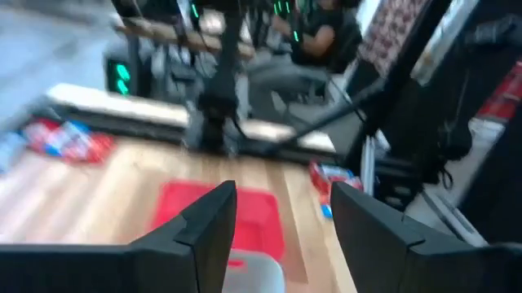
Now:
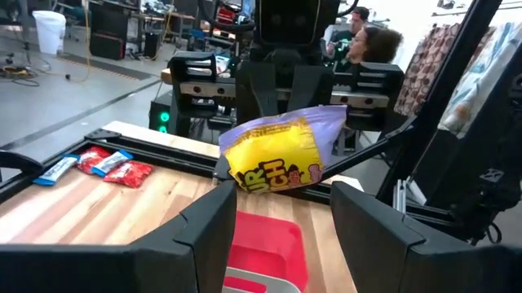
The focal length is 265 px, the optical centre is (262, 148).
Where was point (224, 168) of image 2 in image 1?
[194, 135]
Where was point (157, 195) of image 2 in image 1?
[122, 170]
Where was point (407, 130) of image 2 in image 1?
[378, 93]
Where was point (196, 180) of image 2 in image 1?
[163, 148]
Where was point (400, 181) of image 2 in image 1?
[369, 137]
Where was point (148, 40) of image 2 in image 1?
out of view
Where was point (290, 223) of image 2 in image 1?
[267, 194]
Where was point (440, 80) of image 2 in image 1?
[414, 38]
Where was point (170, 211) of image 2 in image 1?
[140, 187]
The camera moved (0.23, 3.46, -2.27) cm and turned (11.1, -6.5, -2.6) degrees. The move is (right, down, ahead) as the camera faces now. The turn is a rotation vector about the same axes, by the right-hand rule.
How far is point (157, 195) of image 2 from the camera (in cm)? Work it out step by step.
In image 1: (122, 170)
Lens distortion: small
With the camera's turn undone = (122, 170) rotated by (-11.1, 6.5, 2.6) degrees = (153, 215)
Parallax in y = 215 - 195 = 20 px
Pixels from centre = 215 - 148 = 67 px
Depth = (focal length · move down - pixels from centre · move ahead) / parallax = (265 · 3.46 - 67 · (-2.27)) / 20 = (916.9 - (-152.09)) / 20 = 1068.99 / 20 = 53.4 cm
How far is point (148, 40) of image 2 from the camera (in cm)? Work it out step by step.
In image 1: out of view, so can't triangulate
Estimated depth ≈ 510.1 cm
